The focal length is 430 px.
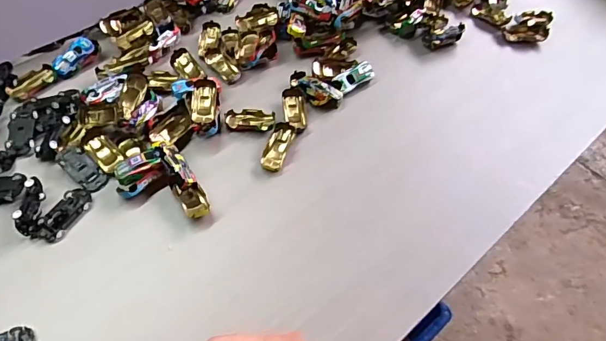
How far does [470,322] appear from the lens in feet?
3.785

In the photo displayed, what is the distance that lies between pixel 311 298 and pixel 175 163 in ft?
0.665

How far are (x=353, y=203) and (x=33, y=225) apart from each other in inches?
13.79

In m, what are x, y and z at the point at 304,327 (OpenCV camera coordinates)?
(0.000, 0.148, 0.410)

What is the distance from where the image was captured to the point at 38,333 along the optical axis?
1.273ft

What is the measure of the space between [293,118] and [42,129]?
309mm

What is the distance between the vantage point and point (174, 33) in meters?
0.602

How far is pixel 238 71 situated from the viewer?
58.1 centimetres

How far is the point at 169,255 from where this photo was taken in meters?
0.434

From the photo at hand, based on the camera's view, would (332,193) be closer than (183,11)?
Yes

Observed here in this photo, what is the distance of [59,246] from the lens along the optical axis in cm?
43.7

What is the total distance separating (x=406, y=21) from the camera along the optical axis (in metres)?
0.645

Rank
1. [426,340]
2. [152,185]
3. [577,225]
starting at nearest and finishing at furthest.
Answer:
1. [152,185]
2. [426,340]
3. [577,225]

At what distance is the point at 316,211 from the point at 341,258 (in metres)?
0.061

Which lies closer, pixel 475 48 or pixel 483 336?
pixel 475 48

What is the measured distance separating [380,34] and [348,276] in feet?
1.261

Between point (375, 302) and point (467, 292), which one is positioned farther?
point (467, 292)

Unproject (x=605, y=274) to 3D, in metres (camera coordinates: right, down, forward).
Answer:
(0.852, 0.293, 1.263)

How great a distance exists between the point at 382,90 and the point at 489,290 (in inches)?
32.97

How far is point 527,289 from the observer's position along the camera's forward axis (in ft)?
3.939

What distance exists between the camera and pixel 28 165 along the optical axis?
0.489 meters

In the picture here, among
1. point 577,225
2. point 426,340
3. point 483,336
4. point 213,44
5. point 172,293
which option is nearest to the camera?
point 172,293

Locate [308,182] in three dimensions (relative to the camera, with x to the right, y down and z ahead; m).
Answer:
(0.006, 0.014, 0.511)
